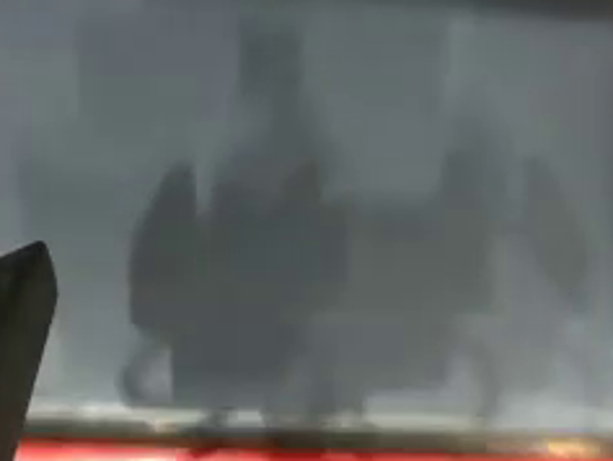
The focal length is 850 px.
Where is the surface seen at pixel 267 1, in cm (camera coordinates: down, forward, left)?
(-7.4, 28.5, 1.3)

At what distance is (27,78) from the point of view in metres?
0.27

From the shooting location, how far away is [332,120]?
27.9 cm

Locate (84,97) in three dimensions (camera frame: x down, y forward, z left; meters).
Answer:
(-0.041, 0.273, 0.070)

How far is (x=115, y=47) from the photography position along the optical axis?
0.28 meters

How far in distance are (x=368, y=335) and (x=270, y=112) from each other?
78 millimetres

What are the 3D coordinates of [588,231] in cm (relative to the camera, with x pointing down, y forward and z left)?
(0.1, 28.0, -9.2)

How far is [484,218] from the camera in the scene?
0.28 metres

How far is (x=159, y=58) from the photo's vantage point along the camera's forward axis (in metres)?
0.28

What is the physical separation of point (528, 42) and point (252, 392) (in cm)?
14.8

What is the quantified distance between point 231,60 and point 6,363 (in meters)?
0.18

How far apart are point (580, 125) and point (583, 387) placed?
0.09 metres

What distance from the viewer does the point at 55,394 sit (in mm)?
253

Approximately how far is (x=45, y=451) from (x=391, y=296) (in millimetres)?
117

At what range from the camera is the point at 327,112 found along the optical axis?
11.01 inches

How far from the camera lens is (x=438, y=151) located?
28.1 centimetres

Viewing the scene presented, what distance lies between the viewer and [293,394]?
259 millimetres

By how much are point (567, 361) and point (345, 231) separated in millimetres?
83
